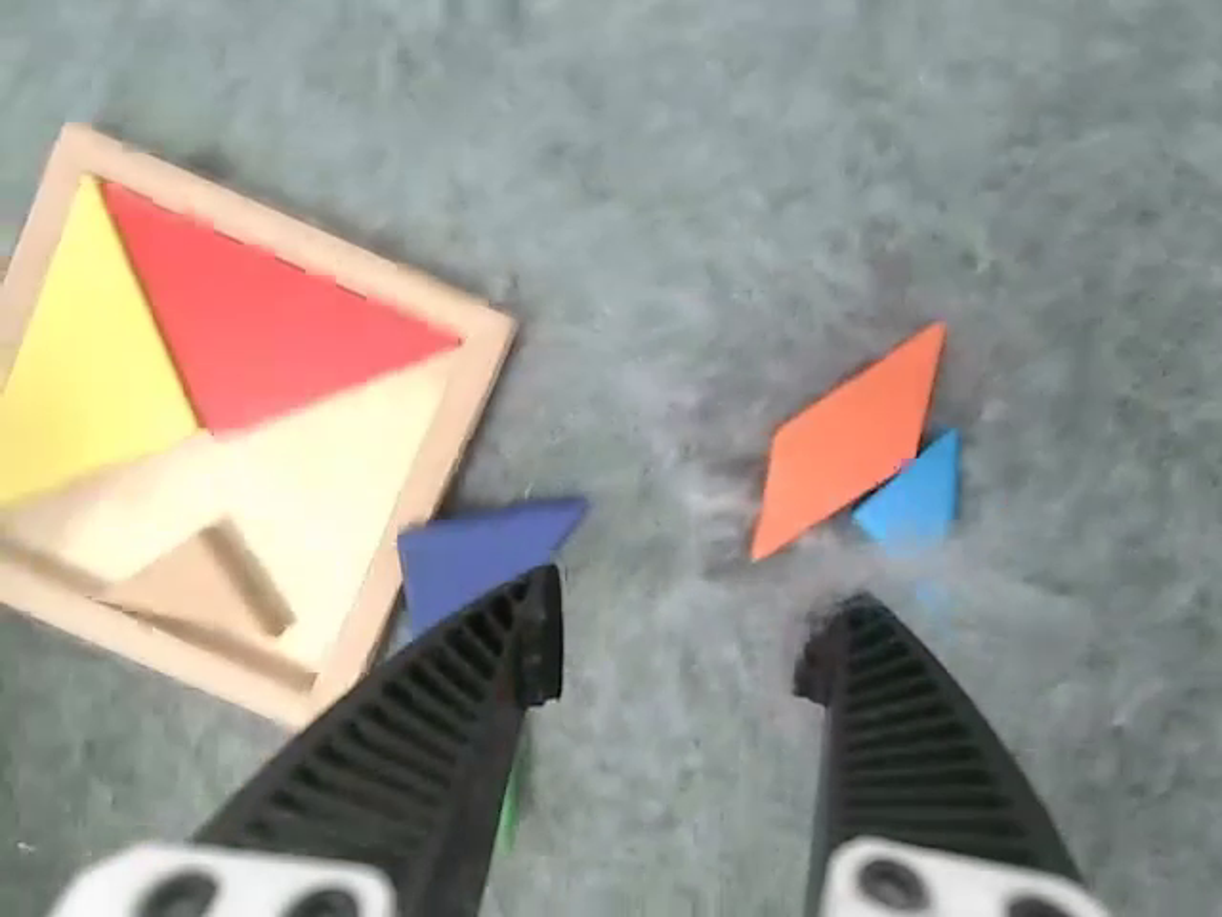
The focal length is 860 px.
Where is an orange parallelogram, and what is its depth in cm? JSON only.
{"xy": [852, 440], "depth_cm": 21.9}
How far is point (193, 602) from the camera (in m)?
0.24
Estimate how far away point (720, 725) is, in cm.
23.4
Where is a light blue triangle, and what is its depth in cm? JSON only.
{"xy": [913, 493], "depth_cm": 22.3}
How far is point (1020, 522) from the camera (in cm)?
22.5
